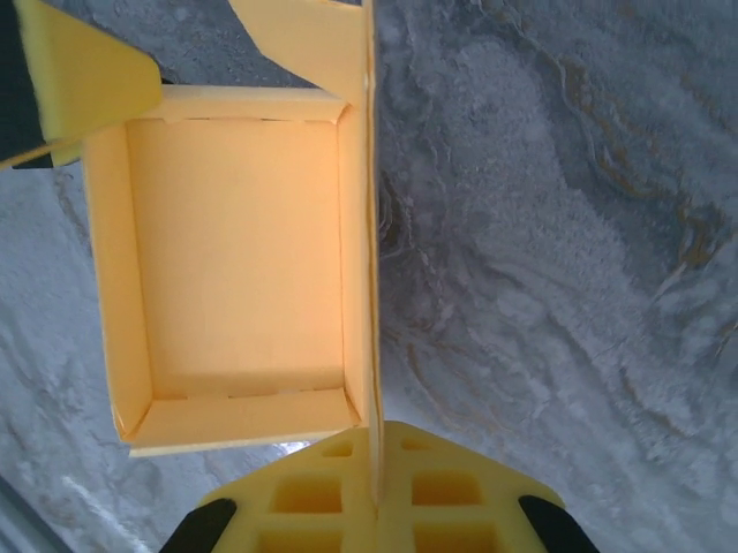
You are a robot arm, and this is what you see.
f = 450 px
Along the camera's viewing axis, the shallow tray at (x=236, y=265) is 20.4 centimeters out.
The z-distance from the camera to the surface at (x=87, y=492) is 30.6 centimeters.
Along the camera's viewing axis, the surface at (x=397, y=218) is 25.6 centimeters out.
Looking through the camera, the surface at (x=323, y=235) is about 20.7 centimeters away.
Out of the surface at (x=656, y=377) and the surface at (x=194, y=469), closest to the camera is the surface at (x=656, y=377).
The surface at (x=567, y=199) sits 22.8 centimeters from the camera.
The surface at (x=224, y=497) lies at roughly 6.4 centimeters from the camera.
